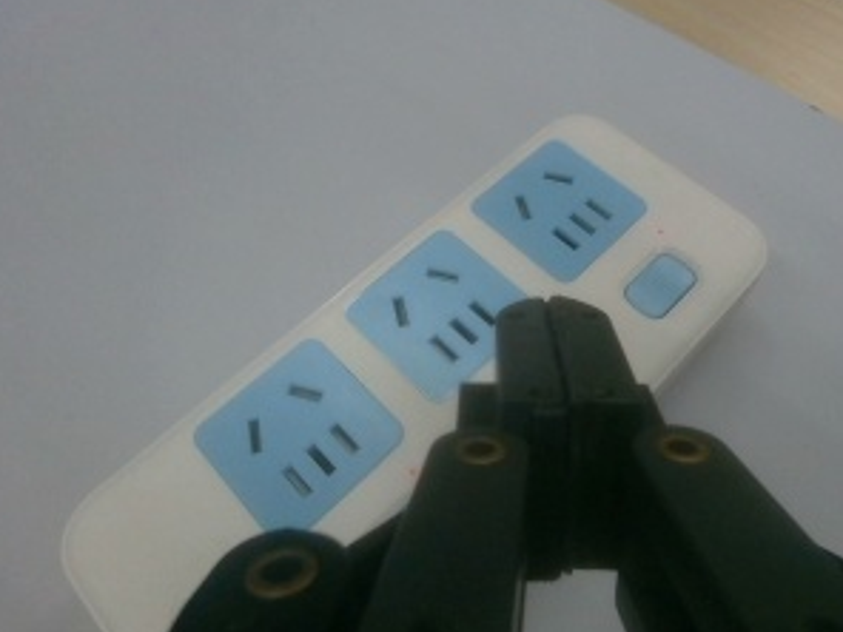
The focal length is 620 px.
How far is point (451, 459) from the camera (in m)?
0.072
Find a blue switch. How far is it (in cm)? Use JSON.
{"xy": [662, 280], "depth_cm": 15.1}
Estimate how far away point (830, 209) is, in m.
0.196
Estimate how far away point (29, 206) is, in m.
0.195
